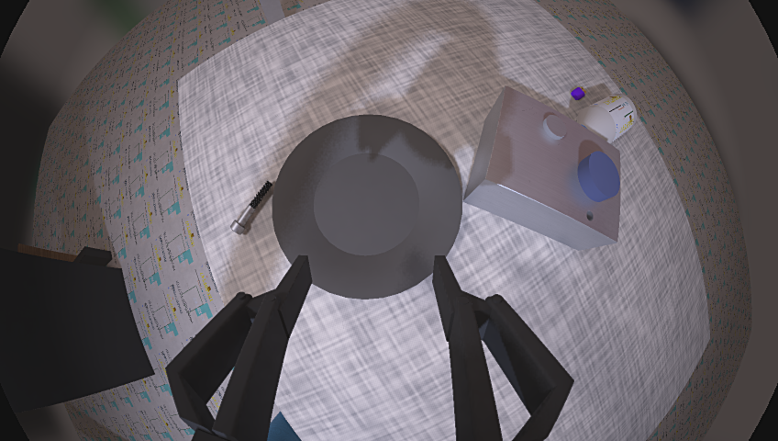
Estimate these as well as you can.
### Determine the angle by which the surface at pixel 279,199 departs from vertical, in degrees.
73°

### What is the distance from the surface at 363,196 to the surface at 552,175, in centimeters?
18 centimetres

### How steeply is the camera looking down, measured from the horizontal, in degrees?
78°

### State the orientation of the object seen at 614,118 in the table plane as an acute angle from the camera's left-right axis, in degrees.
28°

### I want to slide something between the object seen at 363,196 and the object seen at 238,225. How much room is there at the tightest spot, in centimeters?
1 centimetre

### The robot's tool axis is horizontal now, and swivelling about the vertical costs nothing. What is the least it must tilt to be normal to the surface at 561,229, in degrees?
0°

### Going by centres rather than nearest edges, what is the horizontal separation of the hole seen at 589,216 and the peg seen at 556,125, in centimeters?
9 centimetres

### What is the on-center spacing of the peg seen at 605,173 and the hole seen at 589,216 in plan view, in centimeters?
4 centimetres

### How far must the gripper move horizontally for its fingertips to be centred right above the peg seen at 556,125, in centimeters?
22 centimetres

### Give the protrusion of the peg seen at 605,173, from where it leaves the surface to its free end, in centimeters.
2 centimetres

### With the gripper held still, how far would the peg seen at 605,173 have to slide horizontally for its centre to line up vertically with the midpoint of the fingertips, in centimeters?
23 centimetres

